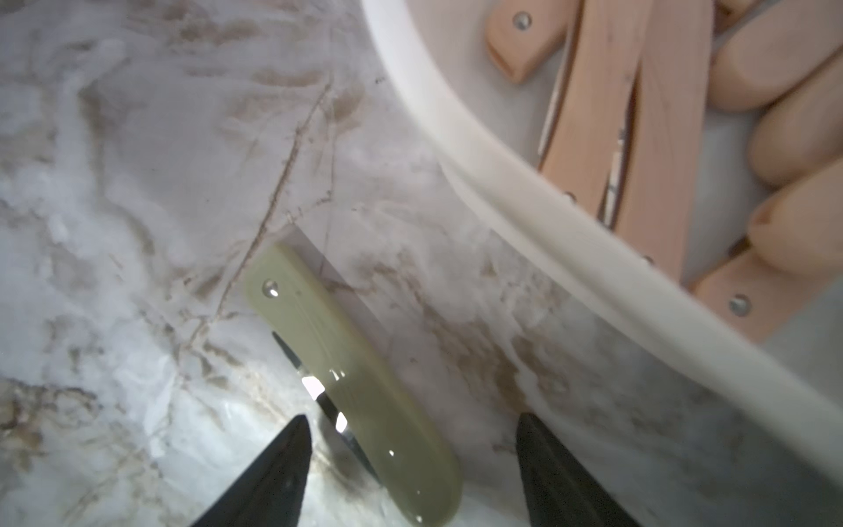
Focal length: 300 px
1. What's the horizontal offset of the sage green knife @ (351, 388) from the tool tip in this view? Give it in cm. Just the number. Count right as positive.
-2.1
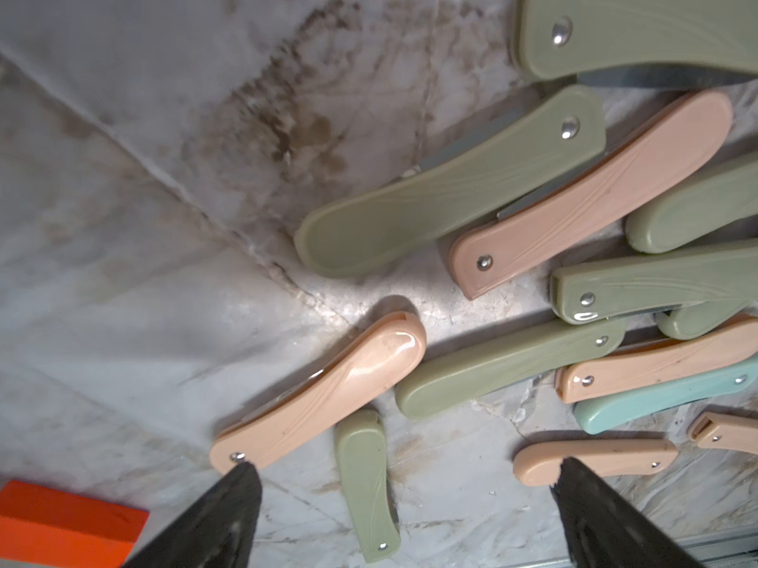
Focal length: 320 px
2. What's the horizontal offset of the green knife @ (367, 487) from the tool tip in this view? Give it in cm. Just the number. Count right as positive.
-1.9
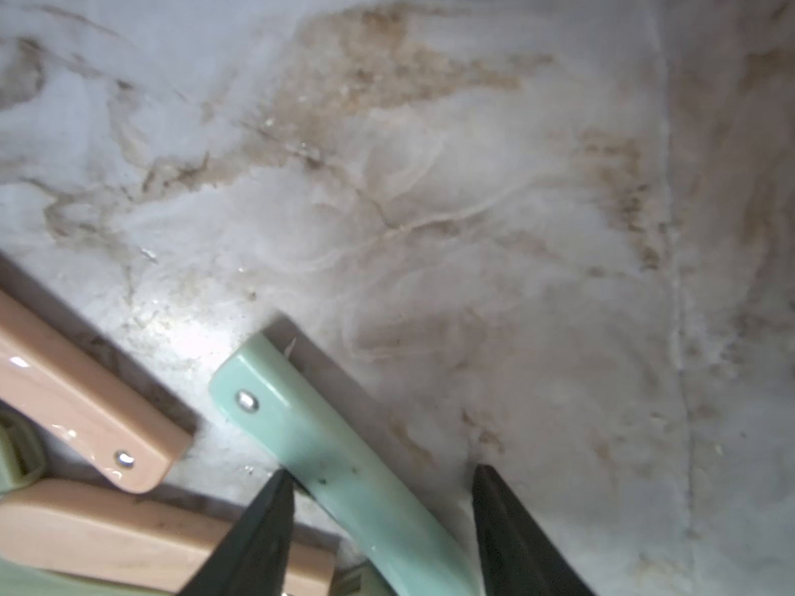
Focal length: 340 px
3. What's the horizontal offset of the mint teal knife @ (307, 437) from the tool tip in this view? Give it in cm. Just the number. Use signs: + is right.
-2.0
